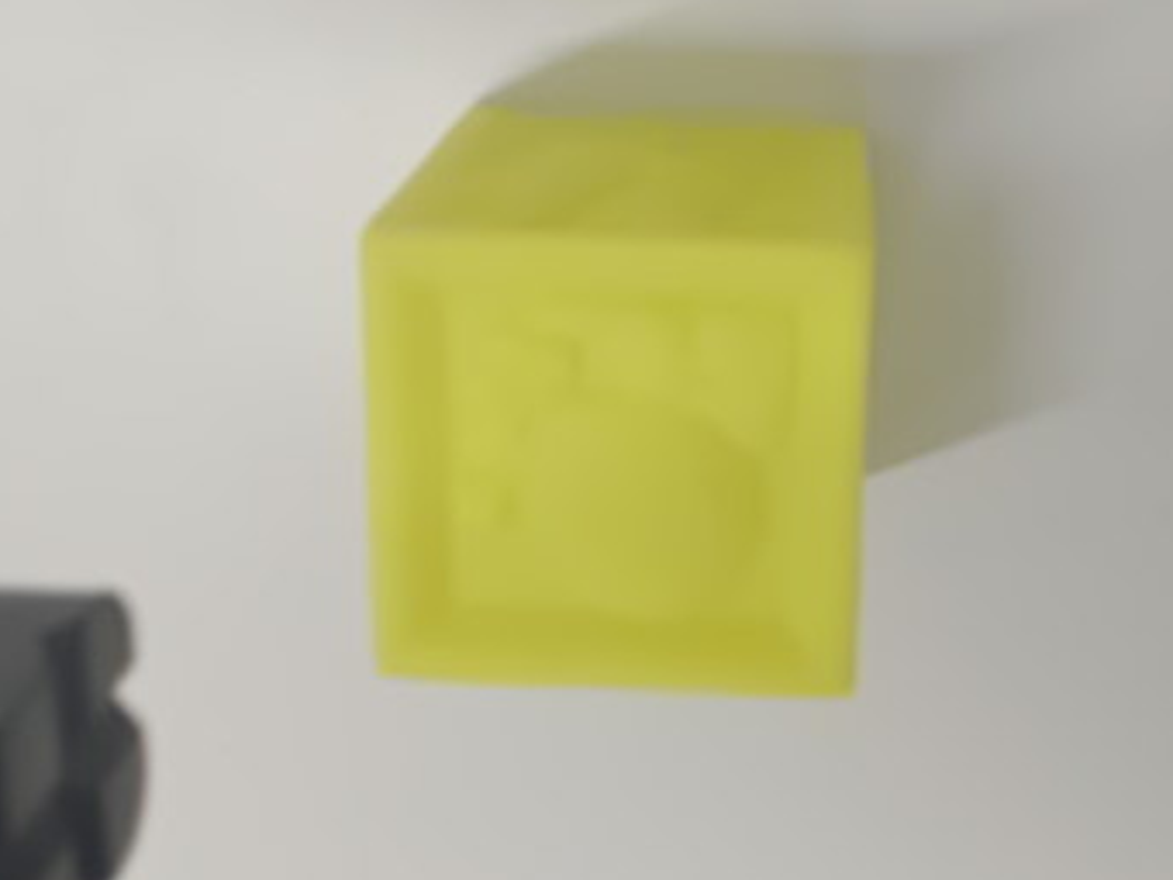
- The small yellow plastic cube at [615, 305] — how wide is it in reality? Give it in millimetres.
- Something like 54 mm.
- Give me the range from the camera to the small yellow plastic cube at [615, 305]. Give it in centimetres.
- I'd estimate 19 cm.
